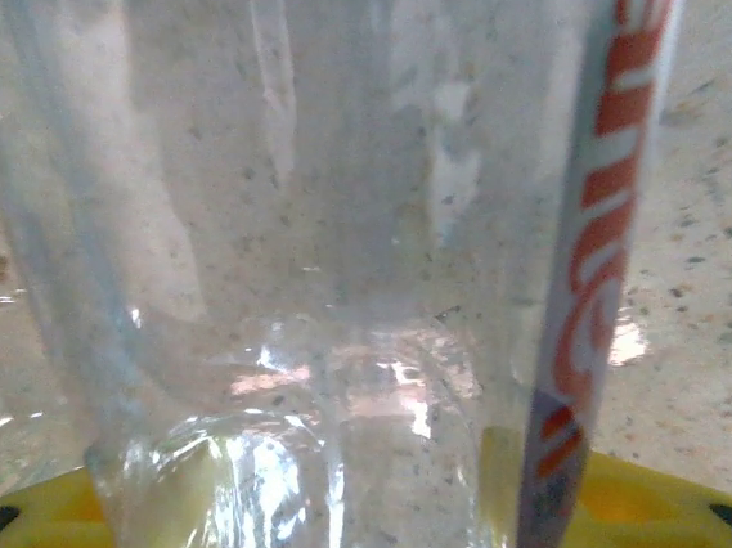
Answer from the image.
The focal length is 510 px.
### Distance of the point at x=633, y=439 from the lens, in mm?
About 107 millimetres.

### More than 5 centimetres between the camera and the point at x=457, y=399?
yes

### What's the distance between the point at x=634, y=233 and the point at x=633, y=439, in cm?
I'd say 4.5 centimetres.

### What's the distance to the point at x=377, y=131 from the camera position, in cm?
I'd say 9.2 centimetres.

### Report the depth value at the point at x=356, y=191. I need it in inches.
I'd say 3.8 inches.

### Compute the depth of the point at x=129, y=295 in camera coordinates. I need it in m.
0.113 metres, roughly.

